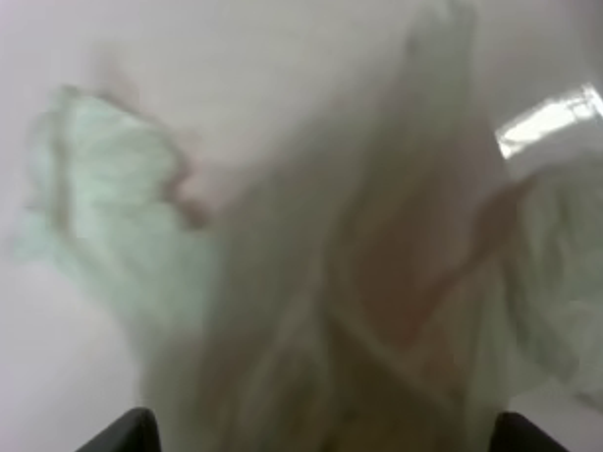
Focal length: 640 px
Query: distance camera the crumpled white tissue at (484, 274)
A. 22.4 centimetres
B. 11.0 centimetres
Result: B
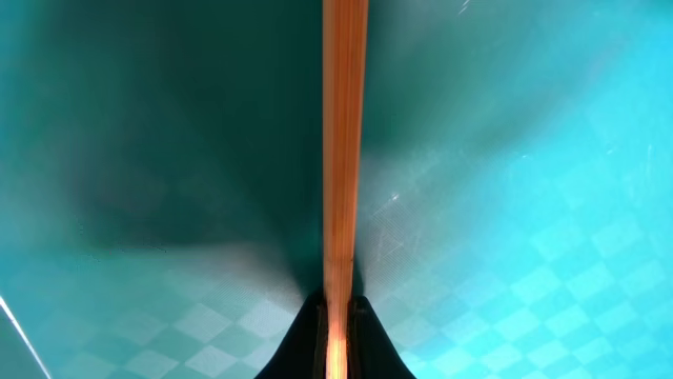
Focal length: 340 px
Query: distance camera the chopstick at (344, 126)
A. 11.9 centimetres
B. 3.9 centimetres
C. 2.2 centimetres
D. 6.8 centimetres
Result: D
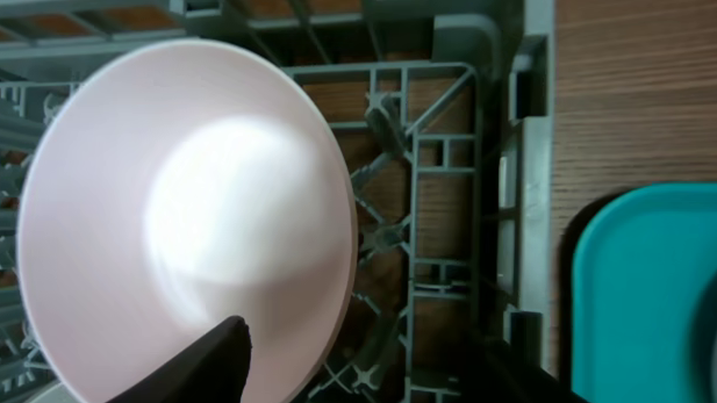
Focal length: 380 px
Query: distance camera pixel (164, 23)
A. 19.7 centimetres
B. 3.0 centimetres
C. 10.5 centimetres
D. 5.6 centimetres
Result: A
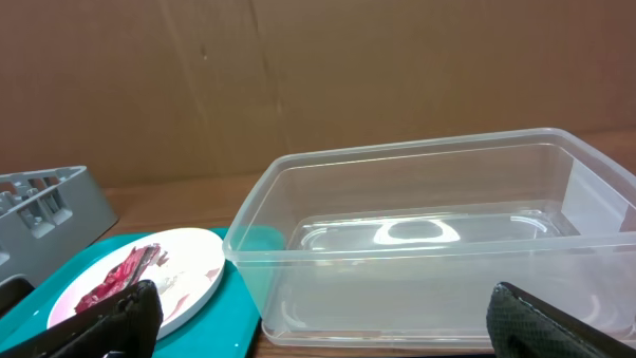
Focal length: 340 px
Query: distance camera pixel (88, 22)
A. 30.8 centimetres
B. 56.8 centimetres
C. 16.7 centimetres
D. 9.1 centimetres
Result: B
